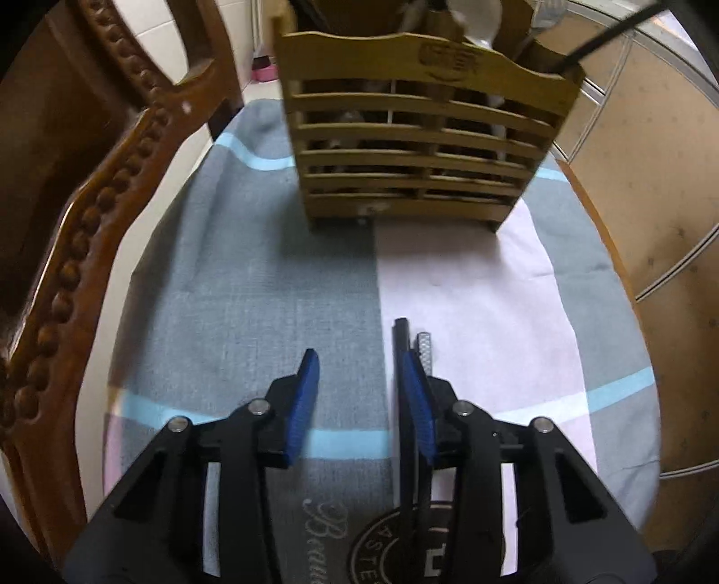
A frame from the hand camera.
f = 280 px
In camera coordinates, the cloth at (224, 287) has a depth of 156mm.
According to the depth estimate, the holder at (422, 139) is 120mm from the camera.
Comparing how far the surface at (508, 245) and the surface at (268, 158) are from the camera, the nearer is the surface at (508, 245).
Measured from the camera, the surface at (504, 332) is 149mm away.
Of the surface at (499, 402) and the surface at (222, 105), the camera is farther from the surface at (222, 105).
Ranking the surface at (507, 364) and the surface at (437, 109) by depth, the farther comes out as the surface at (507, 364).
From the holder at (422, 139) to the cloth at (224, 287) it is 141mm.
